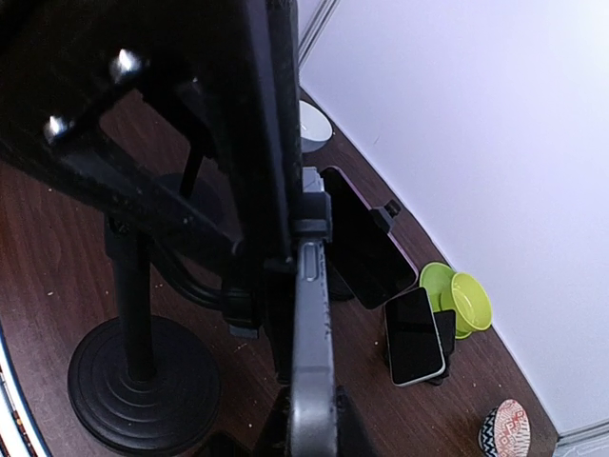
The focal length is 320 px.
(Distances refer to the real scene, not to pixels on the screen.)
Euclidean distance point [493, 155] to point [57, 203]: 27.7 inches.
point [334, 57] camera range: 27.9 inches.
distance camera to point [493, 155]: 20.8 inches.
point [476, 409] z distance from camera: 17.2 inches.
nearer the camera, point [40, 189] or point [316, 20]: Point [40, 189].
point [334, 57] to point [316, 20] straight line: 4.4 inches.
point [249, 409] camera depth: 12.0 inches.
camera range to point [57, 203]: 12.6 inches.
